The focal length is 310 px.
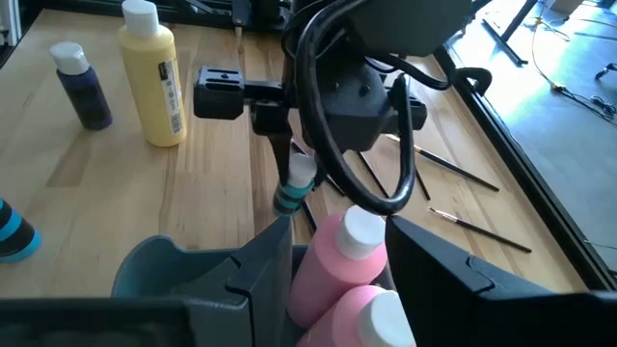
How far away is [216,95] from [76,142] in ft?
0.875

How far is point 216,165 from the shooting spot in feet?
1.267

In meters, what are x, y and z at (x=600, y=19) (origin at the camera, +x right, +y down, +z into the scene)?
(3.501, -1.888, 3.813)

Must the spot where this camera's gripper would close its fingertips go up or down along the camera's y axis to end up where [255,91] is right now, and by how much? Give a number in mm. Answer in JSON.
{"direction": "up", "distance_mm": 79}

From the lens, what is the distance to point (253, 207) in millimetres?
361

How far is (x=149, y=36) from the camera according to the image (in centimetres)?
28.5

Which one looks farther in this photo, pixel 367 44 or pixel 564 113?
pixel 564 113

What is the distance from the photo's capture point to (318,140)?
3.85 inches

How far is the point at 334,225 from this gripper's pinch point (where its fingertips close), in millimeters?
91

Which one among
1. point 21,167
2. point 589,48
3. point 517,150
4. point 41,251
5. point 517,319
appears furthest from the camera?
point 589,48

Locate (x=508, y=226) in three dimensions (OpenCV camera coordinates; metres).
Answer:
(0.265, 0.073, 0.424)

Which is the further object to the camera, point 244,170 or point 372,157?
point 372,157

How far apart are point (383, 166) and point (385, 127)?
0.262m

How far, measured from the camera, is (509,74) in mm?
2541

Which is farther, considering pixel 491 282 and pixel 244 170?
pixel 244 170

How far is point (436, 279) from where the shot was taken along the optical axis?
72 millimetres

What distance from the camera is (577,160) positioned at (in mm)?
2011

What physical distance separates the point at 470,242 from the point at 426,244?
36.3 cm

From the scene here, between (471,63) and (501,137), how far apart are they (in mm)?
2385

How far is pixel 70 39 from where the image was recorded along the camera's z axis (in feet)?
1.544

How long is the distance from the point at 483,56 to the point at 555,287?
279.0 centimetres

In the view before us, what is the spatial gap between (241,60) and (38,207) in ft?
1.145

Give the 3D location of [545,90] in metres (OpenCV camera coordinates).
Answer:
(1.861, -0.674, 2.501)

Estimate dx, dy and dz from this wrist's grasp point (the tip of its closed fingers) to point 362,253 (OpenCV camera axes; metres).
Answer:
(0.017, 0.028, 0.072)

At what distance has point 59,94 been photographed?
0.401m

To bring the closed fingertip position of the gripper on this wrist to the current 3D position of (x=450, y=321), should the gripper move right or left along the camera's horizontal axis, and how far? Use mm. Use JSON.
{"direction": "right", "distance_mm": 19}

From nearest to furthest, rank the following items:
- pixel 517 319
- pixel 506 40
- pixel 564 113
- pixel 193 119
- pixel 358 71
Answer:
pixel 517 319 → pixel 358 71 → pixel 193 119 → pixel 564 113 → pixel 506 40
